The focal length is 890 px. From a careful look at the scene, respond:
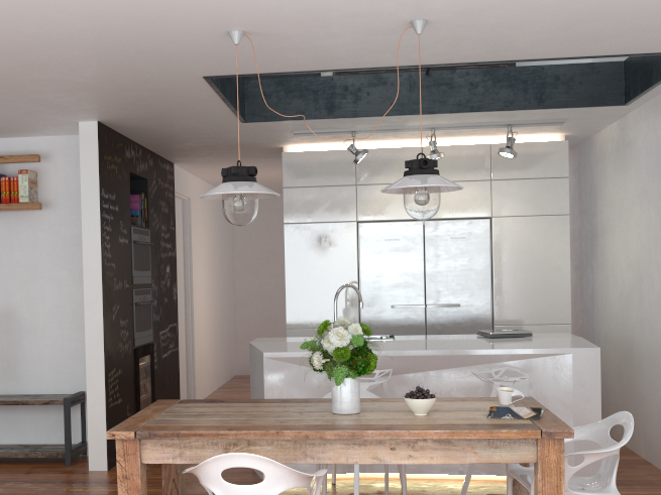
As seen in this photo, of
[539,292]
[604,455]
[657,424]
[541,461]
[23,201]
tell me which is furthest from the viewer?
[539,292]

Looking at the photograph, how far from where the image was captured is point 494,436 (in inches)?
141

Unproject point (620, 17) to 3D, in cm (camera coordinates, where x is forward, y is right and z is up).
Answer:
(424, 131, 104)

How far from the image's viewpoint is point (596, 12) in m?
4.14

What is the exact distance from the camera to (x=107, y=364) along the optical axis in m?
6.32

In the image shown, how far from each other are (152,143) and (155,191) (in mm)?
642

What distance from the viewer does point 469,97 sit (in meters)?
6.50

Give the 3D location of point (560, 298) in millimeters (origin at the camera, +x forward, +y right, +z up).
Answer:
(7642, 1918, -436)

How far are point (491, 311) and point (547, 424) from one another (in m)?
4.04

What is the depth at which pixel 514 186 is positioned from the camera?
7684 millimetres

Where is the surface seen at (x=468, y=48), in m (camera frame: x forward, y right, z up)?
(4.70, 0.70, 1.01)

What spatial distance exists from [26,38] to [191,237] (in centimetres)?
550

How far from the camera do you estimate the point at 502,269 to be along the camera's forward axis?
25.2 ft

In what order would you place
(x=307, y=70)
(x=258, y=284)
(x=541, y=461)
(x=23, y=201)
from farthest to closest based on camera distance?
1. (x=258, y=284)
2. (x=23, y=201)
3. (x=307, y=70)
4. (x=541, y=461)

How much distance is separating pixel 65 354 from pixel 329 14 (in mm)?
3978

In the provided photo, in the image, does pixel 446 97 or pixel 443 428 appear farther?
pixel 446 97

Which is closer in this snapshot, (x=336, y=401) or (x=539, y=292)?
(x=336, y=401)

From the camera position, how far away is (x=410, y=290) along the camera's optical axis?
7.71 metres

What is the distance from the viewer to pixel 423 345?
5992 millimetres

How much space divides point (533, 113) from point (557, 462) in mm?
3626

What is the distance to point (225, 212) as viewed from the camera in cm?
410

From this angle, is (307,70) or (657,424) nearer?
(307,70)

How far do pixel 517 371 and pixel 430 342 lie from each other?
694 millimetres
